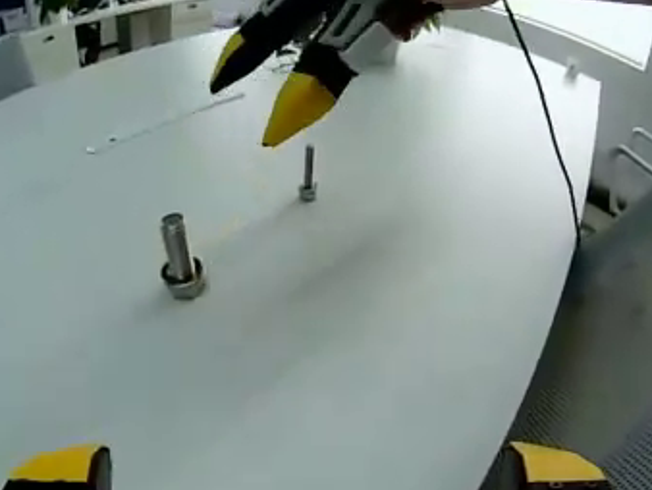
1. How far away from the viewer does the surface at x=440, y=184 sit? Tell me briefly.
The depth of the surface at x=440, y=184 is 47.5 cm.
2. Depth estimate for the surface at x=139, y=139, please. Use a full sentence.
The distance between the camera and the surface at x=139, y=139 comes out to 52.1 cm.
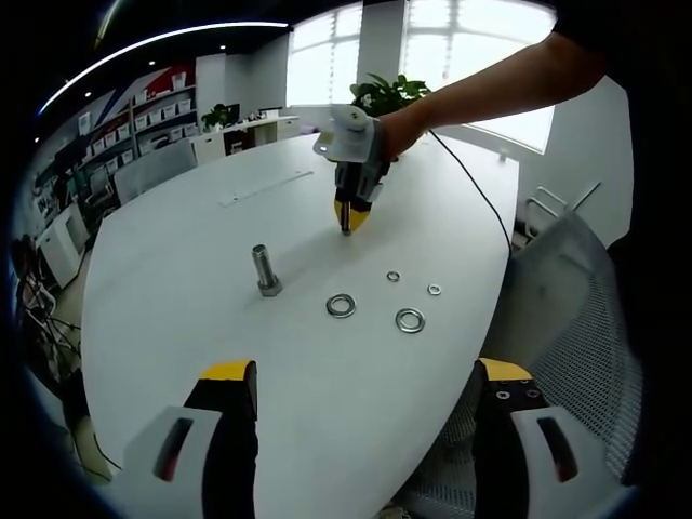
3. How far away from the viewer does the surface at x=370, y=361 sit? Tell me briefly.
The depth of the surface at x=370, y=361 is 21.7 cm.
4. Depth estimate for the surface at x=388, y=152, please. Use a full sentence.
The distance between the camera and the surface at x=388, y=152 comes out to 28.7 cm.
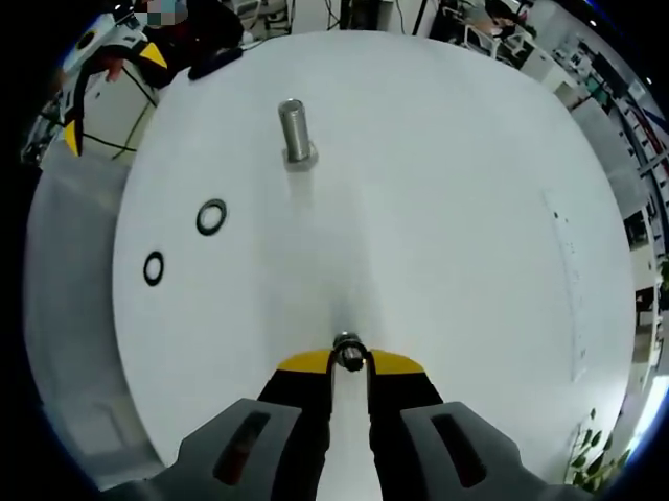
5. How far away from the viewer does the surface at x=160, y=284 sit? Tell me briefly.
The depth of the surface at x=160, y=284 is 15.8 cm.
6. Depth estimate for the surface at x=500, y=328, please. Use a full sentence.
The distance between the camera and the surface at x=500, y=328 comes out to 16.2 cm.
